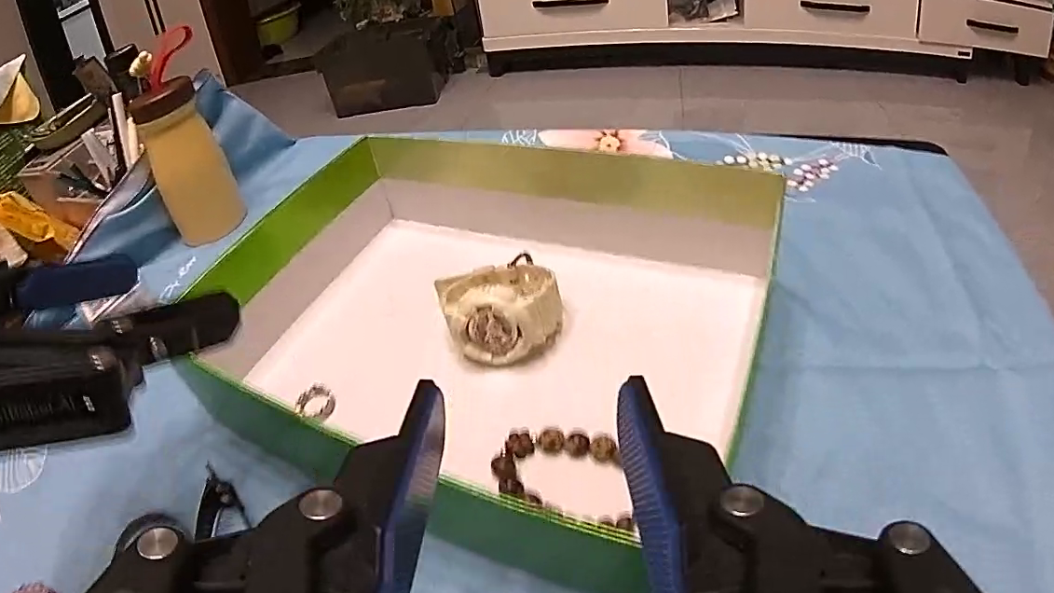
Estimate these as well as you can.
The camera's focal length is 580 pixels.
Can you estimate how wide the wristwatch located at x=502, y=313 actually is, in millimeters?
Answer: 61
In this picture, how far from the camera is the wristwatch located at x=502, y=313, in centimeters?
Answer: 27.7
